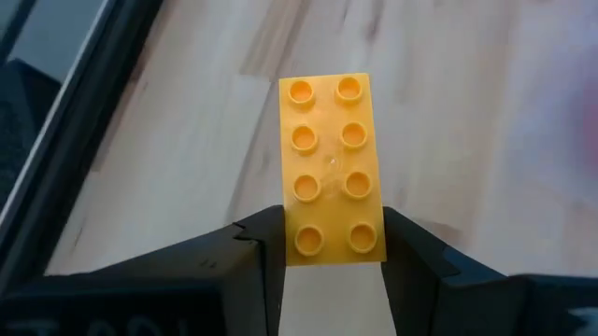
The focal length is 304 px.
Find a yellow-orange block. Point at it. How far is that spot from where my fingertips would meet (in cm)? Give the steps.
Where the fingertips would meet: at (330, 223), depth ≈ 11.0 cm
Yellow-orange block: at (326, 163), depth ≈ 9.6 cm
Forward = object depth − fingertip depth = 9.6 − 11.0 = -1.4 cm
Right of the fingertips ≈ -0.2 cm
Down from the fingertips ≈ -2.1 cm
Distance = √(forward² + right² + down²) = √((-1.4)² + (-0.2)² + (-2.1)²) = 2.5 cm
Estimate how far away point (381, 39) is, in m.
0.186
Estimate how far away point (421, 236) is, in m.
0.081
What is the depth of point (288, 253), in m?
0.093
